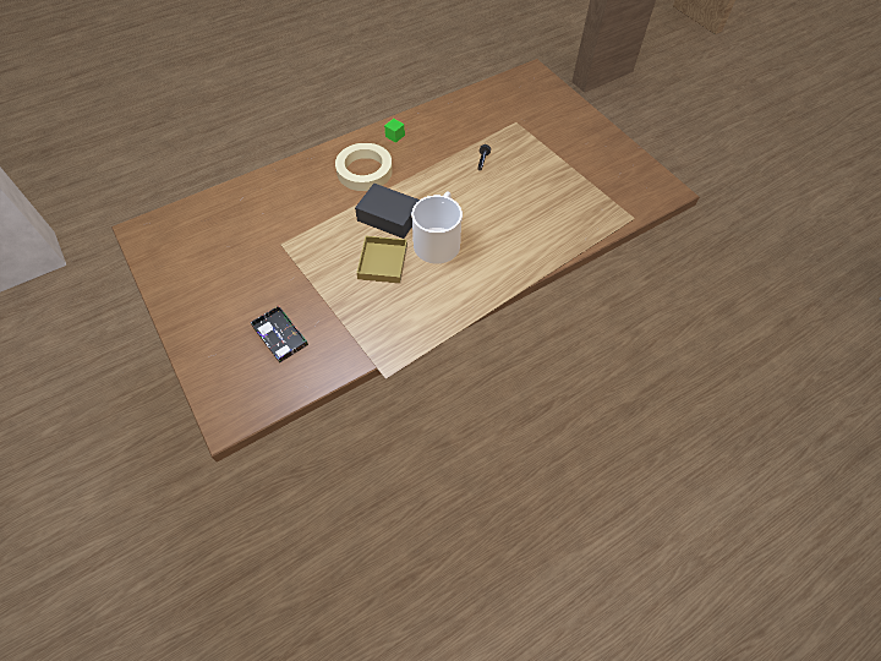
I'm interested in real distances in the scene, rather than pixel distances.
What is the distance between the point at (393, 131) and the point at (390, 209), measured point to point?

233 mm

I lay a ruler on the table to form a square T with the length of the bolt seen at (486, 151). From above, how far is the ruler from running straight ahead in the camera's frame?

77°

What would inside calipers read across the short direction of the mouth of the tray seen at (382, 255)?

73 mm

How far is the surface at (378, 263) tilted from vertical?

90°

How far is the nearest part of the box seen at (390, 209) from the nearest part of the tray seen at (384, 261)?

16 mm

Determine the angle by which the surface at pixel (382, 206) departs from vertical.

90°

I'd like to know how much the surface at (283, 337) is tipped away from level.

0°

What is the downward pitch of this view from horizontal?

58°

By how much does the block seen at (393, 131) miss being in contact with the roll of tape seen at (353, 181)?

48 mm

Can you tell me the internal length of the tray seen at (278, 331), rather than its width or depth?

87 mm

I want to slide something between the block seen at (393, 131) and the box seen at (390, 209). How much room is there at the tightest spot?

163 mm

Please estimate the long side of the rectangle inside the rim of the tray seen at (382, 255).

82 mm

